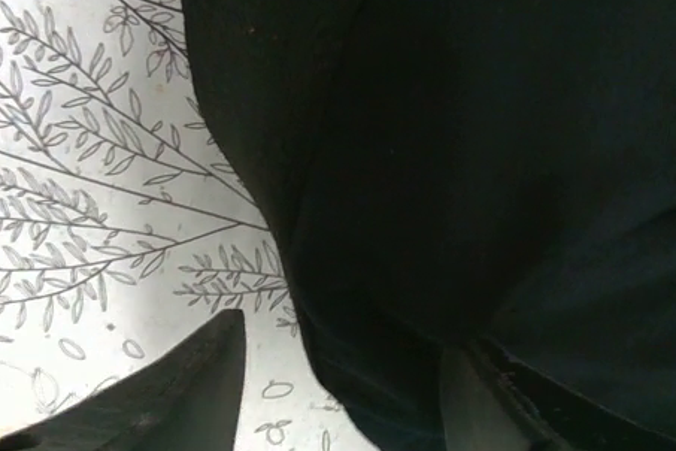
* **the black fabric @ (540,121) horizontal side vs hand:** Right
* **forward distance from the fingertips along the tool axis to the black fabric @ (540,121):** 2 cm
